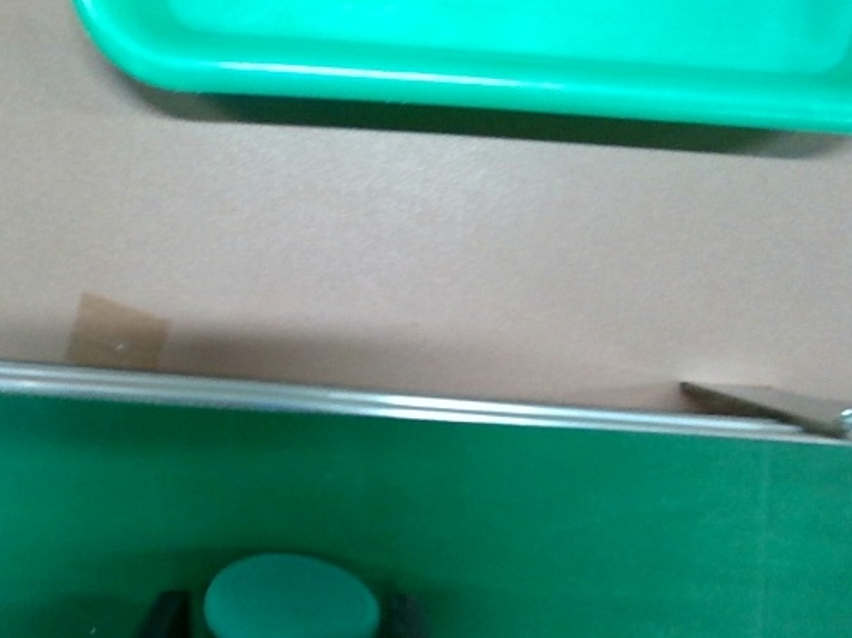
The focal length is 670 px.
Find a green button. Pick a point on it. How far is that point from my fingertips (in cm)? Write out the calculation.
Where the fingertips would meet: pixel (291, 631), depth ≈ 16.4 cm
Green button: pixel (299, 618), depth ≈ 13.3 cm
Forward = object depth − fingertip depth = 13.3 − 16.4 = -3.1 cm
Right of the fingertips ≈ 0.4 cm
Down from the fingertips ≈ -1.4 cm
Straight-line distance = √(forward² + right² + down²) = √((-3.1)² + 0.4² + (-1.4)²) = 3.4 cm
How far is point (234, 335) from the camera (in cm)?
21.5
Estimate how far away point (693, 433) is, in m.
0.16
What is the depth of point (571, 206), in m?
0.21
